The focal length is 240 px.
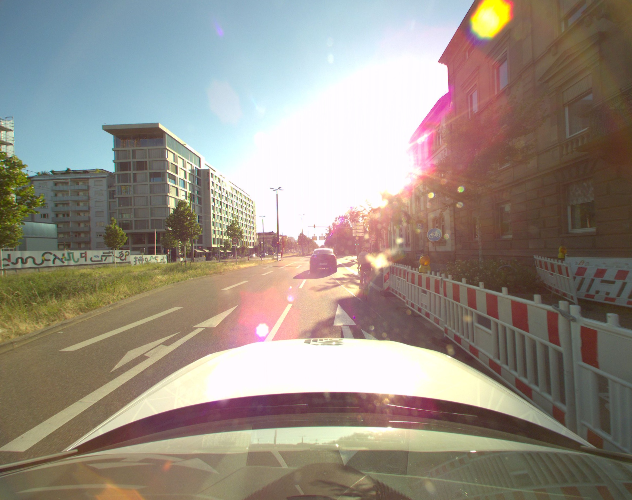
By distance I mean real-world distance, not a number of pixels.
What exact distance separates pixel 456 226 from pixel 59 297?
793 inches

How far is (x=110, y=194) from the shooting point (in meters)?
66.7

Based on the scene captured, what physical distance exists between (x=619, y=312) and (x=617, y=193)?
16.1 ft

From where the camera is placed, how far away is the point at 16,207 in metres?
7.98

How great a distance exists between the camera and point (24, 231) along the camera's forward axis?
1987 cm

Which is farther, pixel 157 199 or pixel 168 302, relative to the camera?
pixel 157 199

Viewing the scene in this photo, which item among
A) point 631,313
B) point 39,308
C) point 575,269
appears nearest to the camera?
point 631,313

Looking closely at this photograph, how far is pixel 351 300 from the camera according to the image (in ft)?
24.0

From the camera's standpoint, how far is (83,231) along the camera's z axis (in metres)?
66.8

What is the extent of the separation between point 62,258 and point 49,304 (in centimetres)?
3882

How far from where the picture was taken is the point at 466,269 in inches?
336

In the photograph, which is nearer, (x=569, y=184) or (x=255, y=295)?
(x=255, y=295)

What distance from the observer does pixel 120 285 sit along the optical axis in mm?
8662

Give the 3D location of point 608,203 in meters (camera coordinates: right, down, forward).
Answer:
(9.42, -1.46, 7.72)

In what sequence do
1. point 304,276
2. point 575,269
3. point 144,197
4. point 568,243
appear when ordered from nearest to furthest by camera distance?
point 575,269, point 568,243, point 304,276, point 144,197

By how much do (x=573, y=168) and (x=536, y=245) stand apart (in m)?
3.22

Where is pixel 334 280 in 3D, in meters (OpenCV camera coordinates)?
(0.74, 1.61, 12.15)

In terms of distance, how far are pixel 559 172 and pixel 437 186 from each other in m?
4.92

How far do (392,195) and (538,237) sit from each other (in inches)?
434

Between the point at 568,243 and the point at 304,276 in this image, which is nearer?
the point at 568,243

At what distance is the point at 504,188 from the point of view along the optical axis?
12136mm

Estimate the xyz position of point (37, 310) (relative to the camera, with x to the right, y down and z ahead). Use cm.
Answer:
(-720, 156, 601)

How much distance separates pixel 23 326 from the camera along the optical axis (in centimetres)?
470
